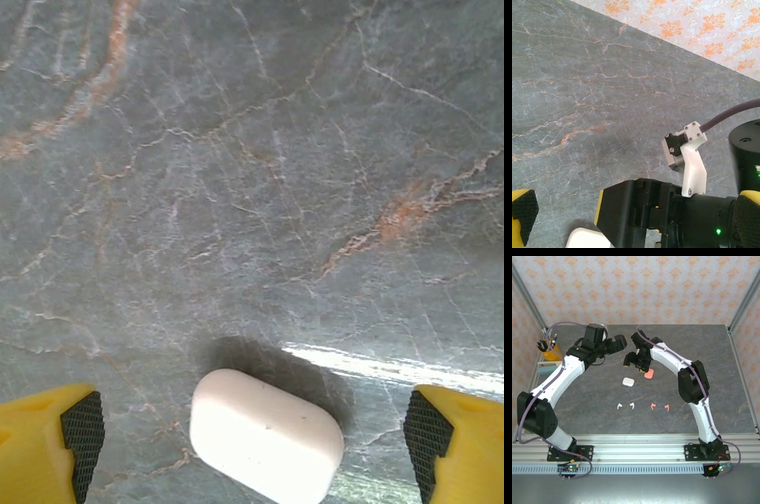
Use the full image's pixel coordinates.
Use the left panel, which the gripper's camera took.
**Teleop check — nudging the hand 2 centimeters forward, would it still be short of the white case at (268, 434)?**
yes

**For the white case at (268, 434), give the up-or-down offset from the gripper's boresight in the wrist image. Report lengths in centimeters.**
down 5 centimeters

